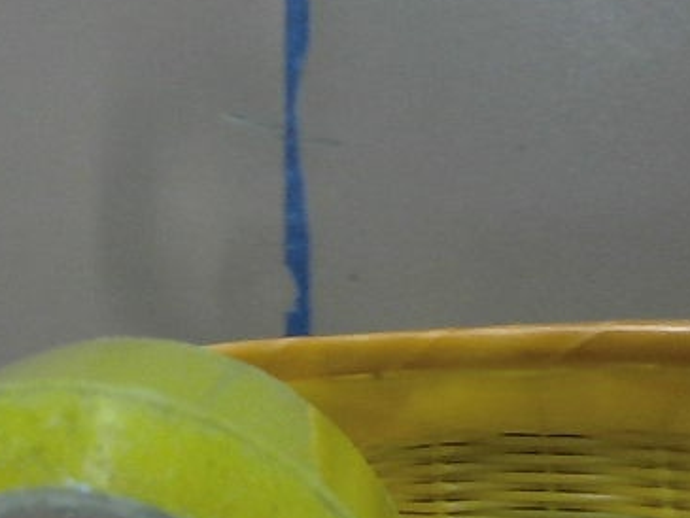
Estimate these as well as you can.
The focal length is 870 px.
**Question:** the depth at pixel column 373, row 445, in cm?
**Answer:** 29.3 centimetres

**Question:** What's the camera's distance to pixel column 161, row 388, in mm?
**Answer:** 102 millimetres

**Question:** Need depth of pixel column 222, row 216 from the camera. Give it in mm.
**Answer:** 352 millimetres

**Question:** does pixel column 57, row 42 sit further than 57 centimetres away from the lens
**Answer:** no

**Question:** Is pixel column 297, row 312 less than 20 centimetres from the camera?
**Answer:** no

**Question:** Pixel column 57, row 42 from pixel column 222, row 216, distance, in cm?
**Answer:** 11.1 centimetres

